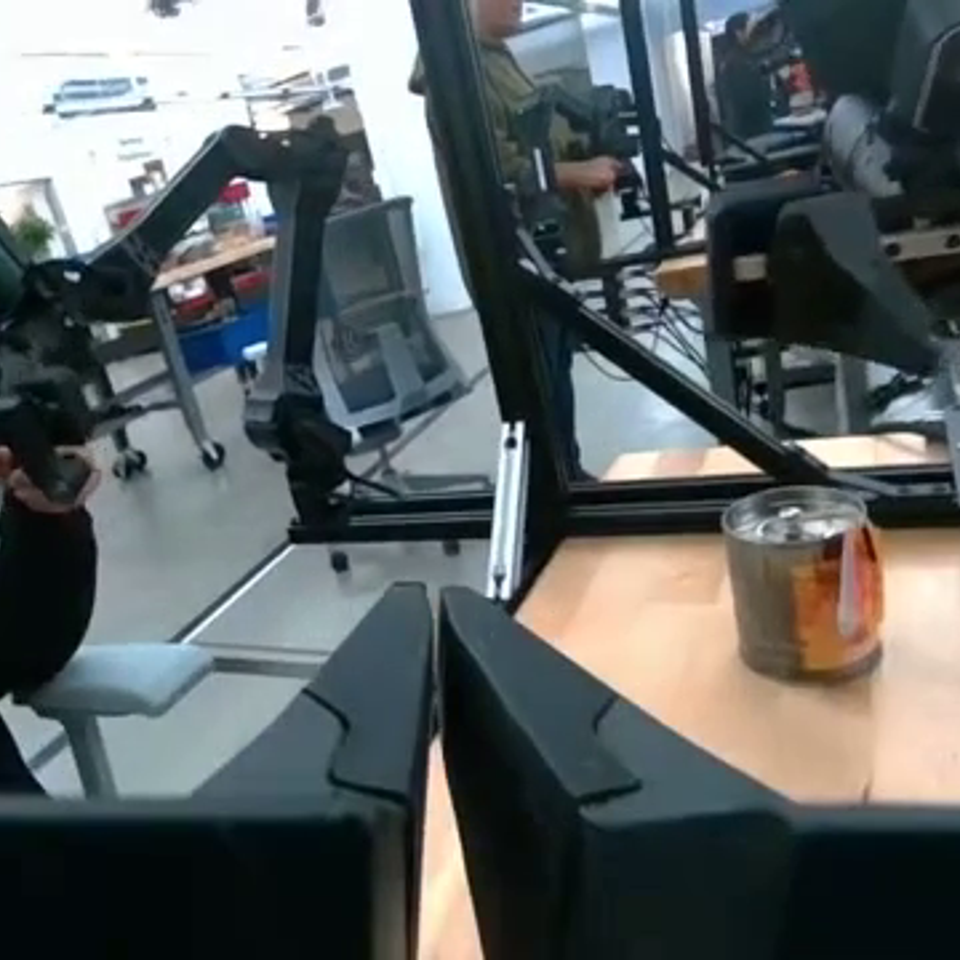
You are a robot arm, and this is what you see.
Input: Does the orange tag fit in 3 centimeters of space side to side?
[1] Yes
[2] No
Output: 2
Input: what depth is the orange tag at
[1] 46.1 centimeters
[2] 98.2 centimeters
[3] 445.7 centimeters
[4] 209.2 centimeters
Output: 1
